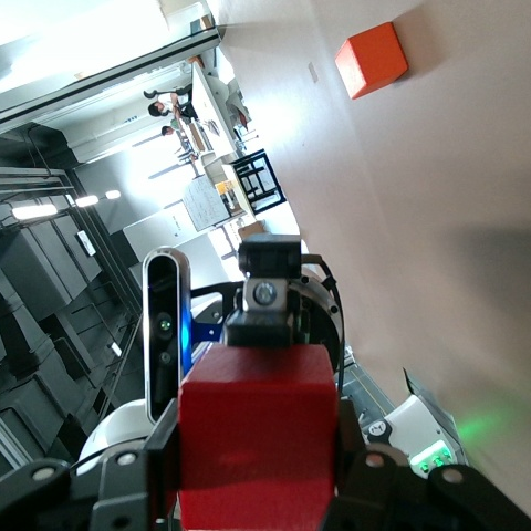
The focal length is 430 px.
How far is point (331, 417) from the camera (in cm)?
13.4
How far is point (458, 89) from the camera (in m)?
0.363
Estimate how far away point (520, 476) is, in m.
0.592
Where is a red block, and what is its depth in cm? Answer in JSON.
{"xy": [258, 408], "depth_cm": 13.4}
